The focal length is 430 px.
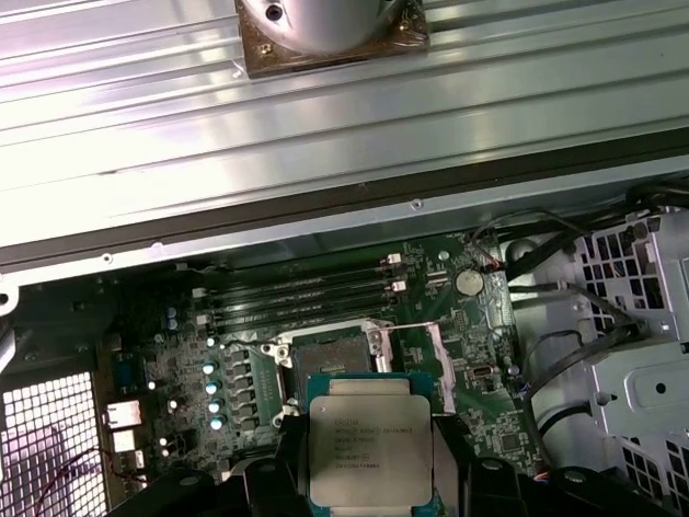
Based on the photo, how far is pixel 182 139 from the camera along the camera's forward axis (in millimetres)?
372

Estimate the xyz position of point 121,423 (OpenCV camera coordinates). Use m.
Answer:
(-0.156, 0.115, 0.299)

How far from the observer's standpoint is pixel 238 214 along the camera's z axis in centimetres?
18.9

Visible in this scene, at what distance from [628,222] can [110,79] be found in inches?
16.57

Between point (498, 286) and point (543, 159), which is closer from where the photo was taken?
point (543, 159)

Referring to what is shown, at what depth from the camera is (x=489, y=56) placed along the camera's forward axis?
1.210ft

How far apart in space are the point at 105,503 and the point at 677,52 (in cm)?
55.7

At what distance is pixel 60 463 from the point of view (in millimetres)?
255

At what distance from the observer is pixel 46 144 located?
0.371 m

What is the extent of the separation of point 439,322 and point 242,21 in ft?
0.994

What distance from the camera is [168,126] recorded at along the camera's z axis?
373mm

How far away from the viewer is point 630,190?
28.3cm

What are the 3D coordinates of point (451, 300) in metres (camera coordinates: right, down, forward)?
(0.082, 0.032, 0.331)

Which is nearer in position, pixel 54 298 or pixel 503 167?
pixel 503 167

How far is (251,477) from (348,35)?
34.1cm

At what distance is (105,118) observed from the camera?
14.71 inches

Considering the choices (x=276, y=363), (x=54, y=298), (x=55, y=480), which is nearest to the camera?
(x=54, y=298)

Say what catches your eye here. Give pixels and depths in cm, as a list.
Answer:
- cpu (371,454): 14.7 cm
